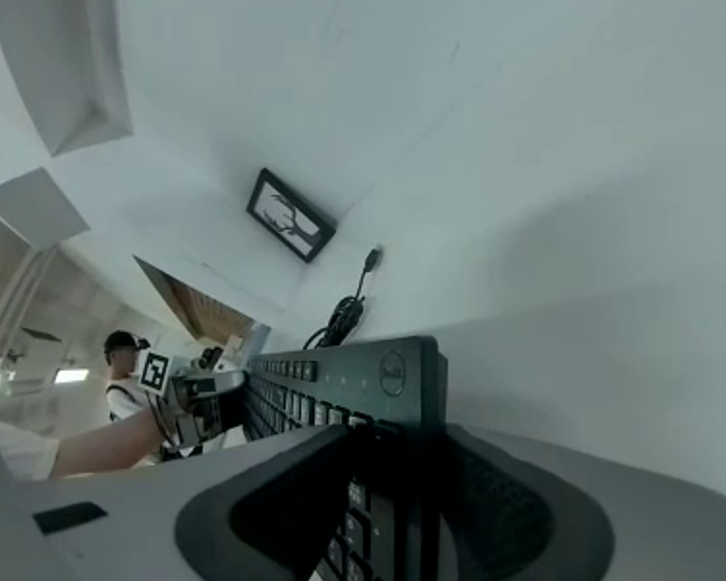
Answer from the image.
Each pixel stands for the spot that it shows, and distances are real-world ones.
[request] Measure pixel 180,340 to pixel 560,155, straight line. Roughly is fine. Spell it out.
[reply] Six hundred four centimetres
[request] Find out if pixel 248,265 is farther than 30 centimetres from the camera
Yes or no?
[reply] Yes
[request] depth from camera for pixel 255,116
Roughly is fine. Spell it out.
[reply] Forty-four centimetres
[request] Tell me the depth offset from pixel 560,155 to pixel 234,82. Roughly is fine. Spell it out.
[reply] Twenty-six centimetres
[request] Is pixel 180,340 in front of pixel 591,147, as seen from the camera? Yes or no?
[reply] No
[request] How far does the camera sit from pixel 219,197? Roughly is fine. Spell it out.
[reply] Sixty-seven centimetres
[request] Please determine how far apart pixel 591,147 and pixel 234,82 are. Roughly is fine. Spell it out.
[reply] Fifty centimetres
